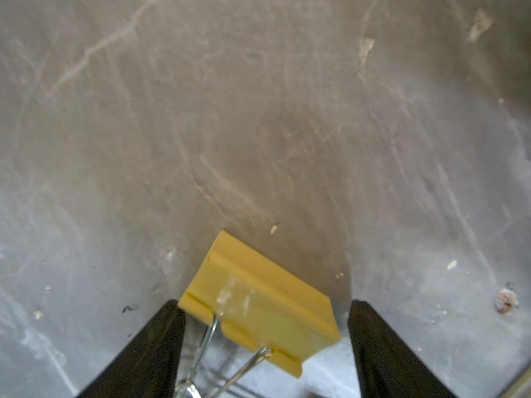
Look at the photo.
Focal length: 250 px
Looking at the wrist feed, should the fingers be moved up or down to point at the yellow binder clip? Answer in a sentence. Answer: Shift up.
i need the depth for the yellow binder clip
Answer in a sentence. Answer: It's about 8.6 centimeters away.
